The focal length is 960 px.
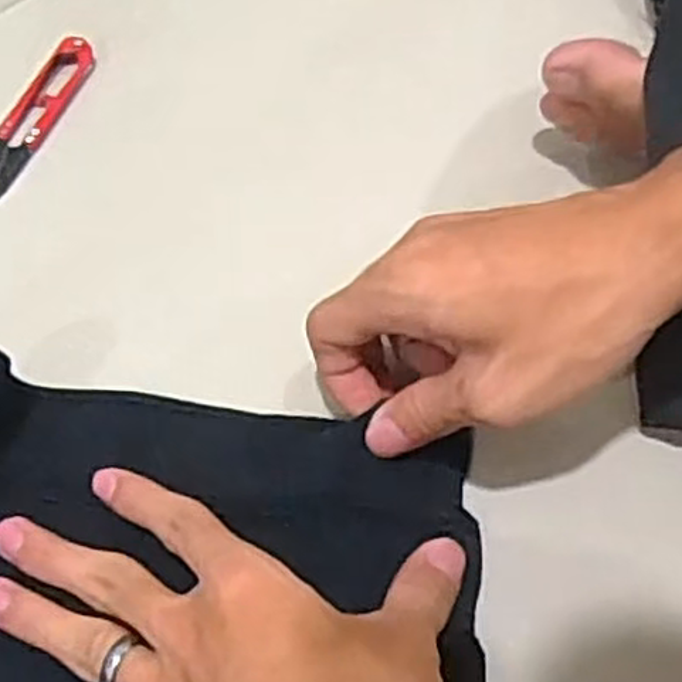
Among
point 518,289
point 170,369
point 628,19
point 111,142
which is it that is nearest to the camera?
point 518,289

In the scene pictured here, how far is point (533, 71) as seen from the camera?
0.510 meters

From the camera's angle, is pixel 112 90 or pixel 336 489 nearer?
pixel 336 489

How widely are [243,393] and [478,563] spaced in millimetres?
114

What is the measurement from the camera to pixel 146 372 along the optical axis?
15.60 inches

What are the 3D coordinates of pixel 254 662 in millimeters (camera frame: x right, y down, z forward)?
(-25, 91, 269)

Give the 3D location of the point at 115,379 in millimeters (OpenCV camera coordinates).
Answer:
(-93, 16, 393)

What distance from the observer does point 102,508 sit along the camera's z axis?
35.5 cm

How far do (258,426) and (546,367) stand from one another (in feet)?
0.409

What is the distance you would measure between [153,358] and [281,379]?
5.5cm

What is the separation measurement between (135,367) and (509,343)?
0.165m

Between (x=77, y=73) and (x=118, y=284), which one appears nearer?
(x=118, y=284)

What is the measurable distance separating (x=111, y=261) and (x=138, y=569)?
0.506ft

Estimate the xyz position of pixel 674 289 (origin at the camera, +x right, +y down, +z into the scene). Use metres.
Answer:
(0.100, -0.015, 0.296)

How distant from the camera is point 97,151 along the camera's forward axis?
1.508ft

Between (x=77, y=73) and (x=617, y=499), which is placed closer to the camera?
(x=617, y=499)

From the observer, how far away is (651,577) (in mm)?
363

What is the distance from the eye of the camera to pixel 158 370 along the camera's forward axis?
1.306 feet

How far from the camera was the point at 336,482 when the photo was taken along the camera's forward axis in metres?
0.362

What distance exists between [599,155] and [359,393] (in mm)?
188

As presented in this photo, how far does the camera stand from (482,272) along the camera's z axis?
31.3 cm

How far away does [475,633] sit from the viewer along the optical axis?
13.64 inches

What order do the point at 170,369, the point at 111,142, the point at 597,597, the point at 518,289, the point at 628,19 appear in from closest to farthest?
the point at 518,289 → the point at 597,597 → the point at 170,369 → the point at 111,142 → the point at 628,19
